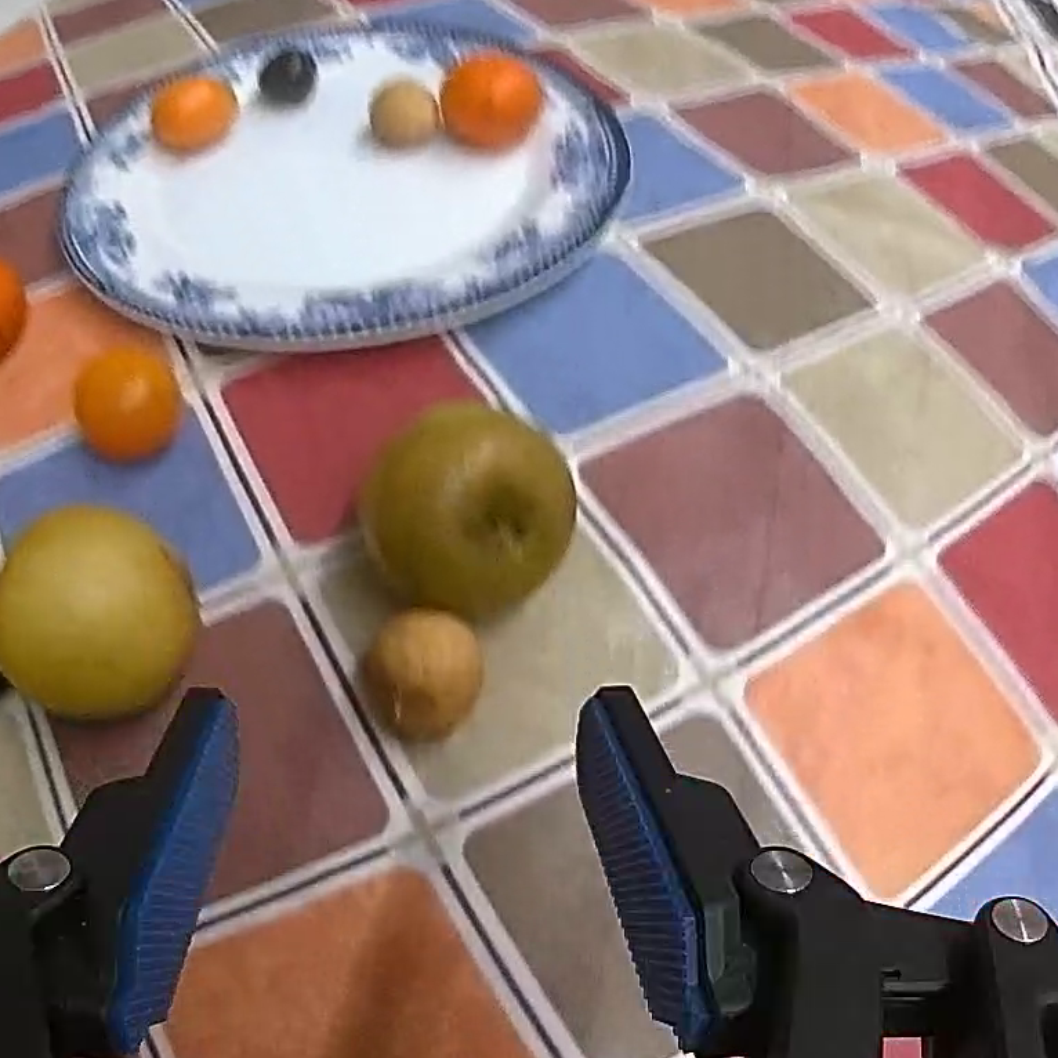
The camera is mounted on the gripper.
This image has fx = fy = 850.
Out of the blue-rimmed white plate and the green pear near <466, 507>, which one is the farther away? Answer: The blue-rimmed white plate
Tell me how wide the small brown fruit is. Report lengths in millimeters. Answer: ~26 millimetres
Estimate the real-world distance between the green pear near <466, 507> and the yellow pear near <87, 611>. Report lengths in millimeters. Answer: ~81 millimetres
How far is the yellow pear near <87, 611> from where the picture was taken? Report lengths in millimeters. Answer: ~165 millimetres
